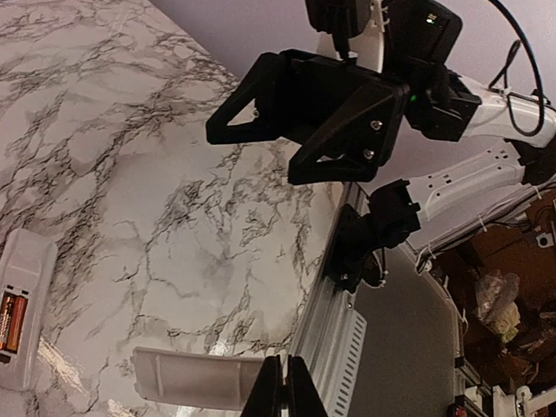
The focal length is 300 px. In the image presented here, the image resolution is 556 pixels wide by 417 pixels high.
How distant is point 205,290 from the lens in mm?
313

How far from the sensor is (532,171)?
0.335m

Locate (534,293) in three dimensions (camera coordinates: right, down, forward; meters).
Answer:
(2.209, 0.728, 1.876)

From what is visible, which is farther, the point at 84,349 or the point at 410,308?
the point at 410,308

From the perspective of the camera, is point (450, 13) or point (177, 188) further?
point (177, 188)

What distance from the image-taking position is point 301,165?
0.156m

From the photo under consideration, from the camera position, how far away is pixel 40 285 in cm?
18.6

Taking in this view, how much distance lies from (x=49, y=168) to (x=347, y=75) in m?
0.297

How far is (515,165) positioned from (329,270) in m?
0.337

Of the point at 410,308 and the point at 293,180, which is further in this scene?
the point at 410,308

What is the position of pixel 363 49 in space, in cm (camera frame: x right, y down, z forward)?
(5.8, -10.8, 18.0)

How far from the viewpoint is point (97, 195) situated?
0.281 meters

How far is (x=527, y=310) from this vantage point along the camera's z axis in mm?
1988

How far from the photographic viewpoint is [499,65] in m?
0.457

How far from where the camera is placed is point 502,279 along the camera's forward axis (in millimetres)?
1528

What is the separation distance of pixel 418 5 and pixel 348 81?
102 millimetres

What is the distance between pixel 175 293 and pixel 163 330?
4.2 cm

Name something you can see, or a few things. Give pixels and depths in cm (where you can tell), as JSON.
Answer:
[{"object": "remote control", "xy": [18, 318]}, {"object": "aluminium rail", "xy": [334, 349], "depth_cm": 38.5}, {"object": "thin white battery cover", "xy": [191, 378], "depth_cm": 9.4}]
